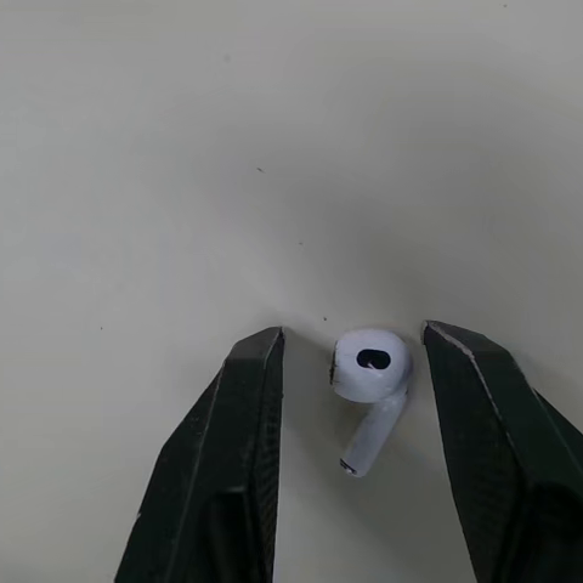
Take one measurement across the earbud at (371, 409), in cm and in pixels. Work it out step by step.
Actual span ≈ 2.9 cm
Endpoints: (371, 329), (371, 467)
Apparent span = 467 − 329 = 138 px
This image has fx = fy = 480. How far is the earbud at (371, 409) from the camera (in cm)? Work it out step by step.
Distance from the camera = focal length × actual span / apparent span = 480 × 2.9 / 138 = 10.1 cm
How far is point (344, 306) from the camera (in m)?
0.10
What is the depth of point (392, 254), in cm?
10.0
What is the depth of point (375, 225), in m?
0.10
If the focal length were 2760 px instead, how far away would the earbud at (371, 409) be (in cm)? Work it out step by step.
Distance from the camera = focal length × actual span / apparent span = 2760 × 2.9 / 138 = 58.0 cm
